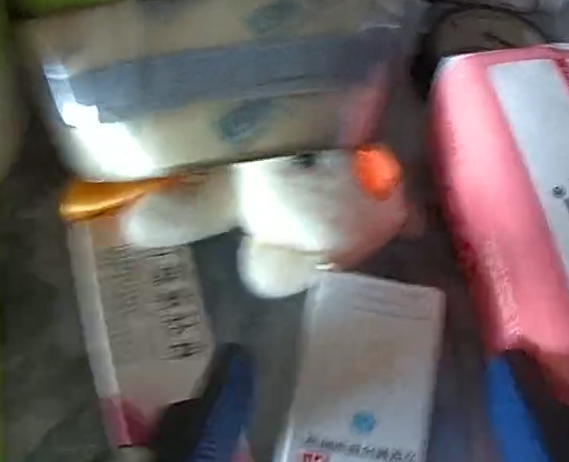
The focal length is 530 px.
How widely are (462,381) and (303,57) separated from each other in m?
0.097

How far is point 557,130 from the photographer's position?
117mm

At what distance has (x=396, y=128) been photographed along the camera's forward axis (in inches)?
6.96

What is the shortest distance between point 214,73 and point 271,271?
49 millimetres

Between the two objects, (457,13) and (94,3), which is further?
(457,13)

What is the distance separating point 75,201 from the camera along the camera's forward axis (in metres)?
0.136

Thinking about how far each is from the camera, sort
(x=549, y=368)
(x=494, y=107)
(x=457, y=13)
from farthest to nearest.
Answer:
(x=457, y=13)
(x=494, y=107)
(x=549, y=368)

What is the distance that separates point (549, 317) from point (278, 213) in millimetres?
68

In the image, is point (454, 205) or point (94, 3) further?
point (454, 205)

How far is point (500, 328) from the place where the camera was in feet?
0.380

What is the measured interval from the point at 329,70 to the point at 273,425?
9.2cm

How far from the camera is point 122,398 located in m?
0.124

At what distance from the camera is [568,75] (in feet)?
0.408

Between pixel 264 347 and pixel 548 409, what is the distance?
0.078 metres

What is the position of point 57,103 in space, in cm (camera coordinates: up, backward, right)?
(3.1, -12.1, -5.7)

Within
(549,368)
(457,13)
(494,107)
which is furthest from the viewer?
(457,13)

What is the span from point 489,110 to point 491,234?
1.25 inches

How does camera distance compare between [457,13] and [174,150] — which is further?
[457,13]

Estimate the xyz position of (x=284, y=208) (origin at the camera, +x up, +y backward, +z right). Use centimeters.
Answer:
(0.6, -12.9, 0.0)

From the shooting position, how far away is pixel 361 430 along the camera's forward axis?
108 millimetres

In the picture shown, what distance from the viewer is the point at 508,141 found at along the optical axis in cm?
11.8

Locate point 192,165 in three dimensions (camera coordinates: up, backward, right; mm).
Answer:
(16, -129, -23)

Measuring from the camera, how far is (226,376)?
106mm
